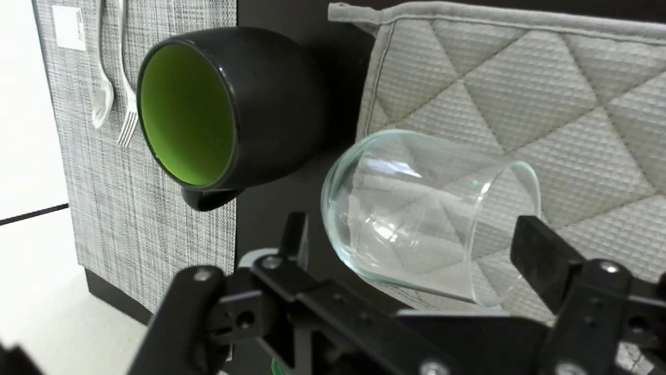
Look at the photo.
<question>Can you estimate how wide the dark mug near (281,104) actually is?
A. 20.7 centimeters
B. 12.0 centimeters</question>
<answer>B.</answer>
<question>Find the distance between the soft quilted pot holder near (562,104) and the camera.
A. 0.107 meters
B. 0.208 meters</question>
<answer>B.</answer>
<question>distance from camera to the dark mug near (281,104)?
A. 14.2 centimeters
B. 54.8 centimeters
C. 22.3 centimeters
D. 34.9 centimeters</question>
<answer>C.</answer>
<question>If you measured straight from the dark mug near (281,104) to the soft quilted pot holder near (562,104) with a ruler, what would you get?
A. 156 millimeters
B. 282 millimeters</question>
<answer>A.</answer>
